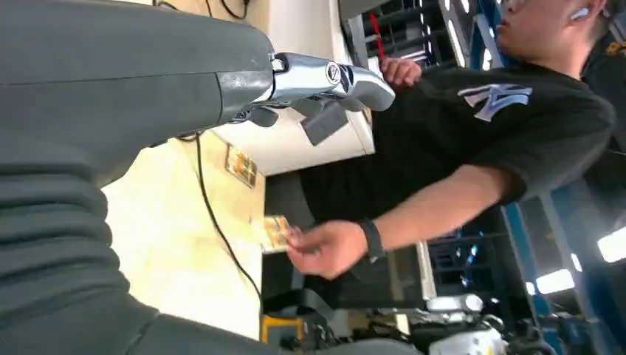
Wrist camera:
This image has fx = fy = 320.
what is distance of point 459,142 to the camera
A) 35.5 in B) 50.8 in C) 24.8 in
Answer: C
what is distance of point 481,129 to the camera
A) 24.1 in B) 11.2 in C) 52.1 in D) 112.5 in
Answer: A
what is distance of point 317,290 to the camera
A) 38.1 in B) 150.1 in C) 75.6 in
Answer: A
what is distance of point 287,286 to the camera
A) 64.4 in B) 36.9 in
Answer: B
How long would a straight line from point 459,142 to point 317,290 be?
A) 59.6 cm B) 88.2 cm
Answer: A
